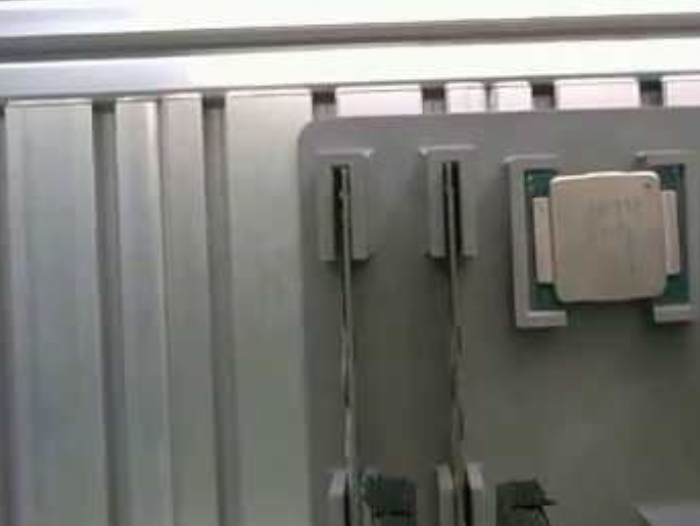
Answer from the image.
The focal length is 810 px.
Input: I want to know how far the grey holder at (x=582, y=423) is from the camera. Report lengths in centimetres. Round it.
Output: 28 centimetres
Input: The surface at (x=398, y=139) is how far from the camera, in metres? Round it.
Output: 0.28 metres
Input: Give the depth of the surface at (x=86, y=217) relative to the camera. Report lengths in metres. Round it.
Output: 0.30 metres
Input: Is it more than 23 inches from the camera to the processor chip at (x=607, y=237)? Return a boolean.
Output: false
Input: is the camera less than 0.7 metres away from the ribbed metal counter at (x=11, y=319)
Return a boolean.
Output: true
